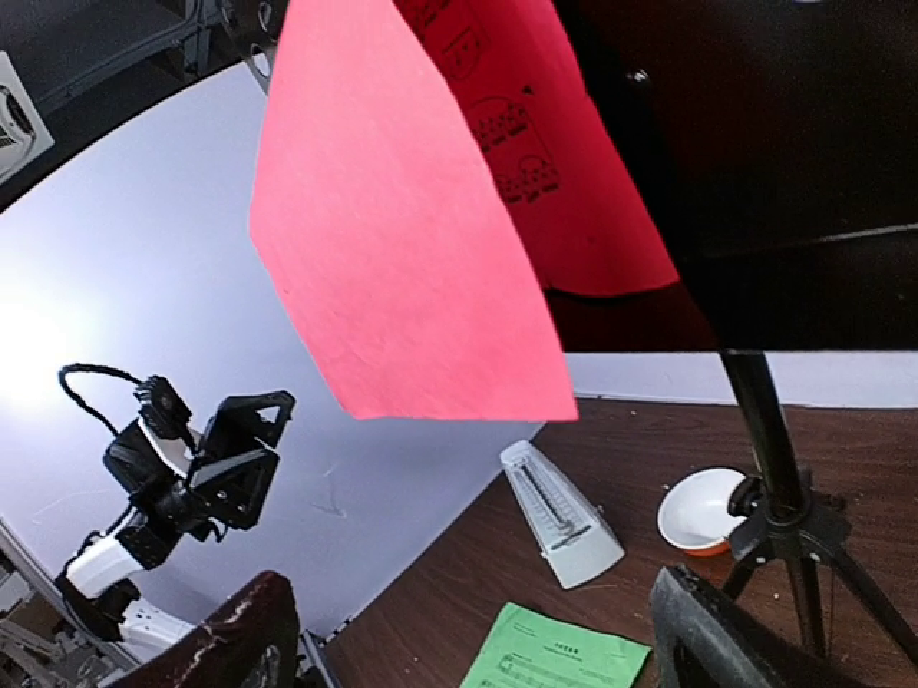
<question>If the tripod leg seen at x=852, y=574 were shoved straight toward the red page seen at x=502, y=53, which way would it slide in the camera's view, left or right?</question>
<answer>Left</answer>
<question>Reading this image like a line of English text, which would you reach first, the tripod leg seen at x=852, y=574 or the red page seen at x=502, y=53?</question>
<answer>The red page</answer>
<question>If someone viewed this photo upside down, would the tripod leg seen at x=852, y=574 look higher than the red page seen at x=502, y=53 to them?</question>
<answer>Yes</answer>
